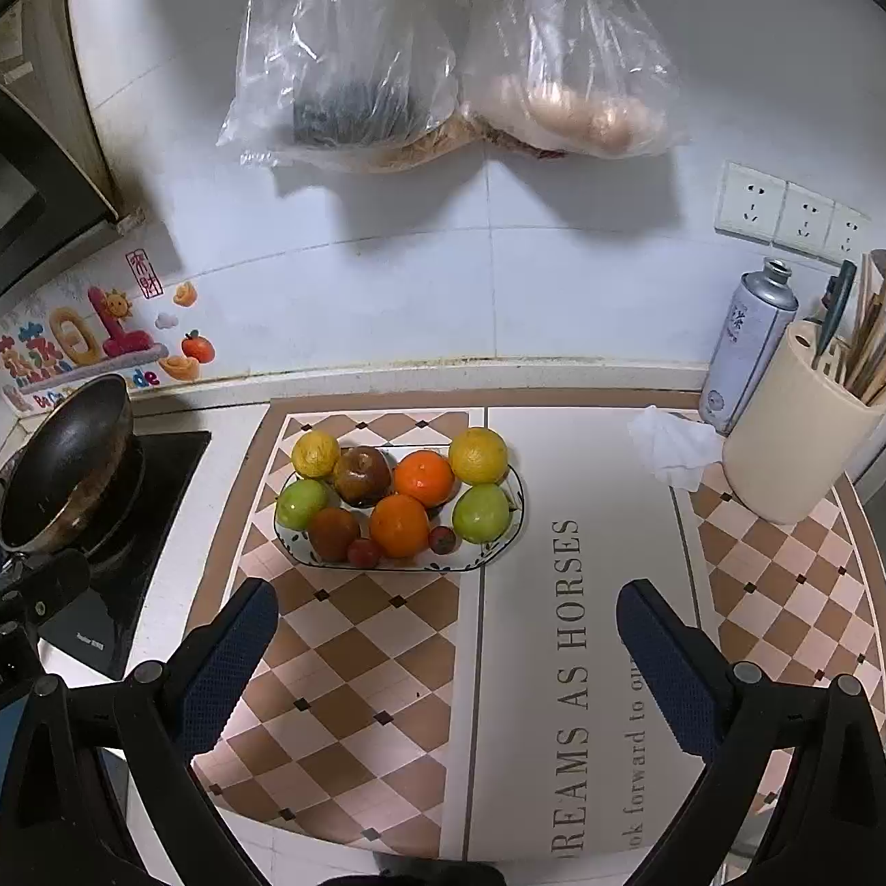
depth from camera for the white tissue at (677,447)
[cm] I'd estimate 46.6 cm.
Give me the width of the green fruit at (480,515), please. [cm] About 5.5 cm across.
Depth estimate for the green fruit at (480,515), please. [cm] About 39.4 cm.
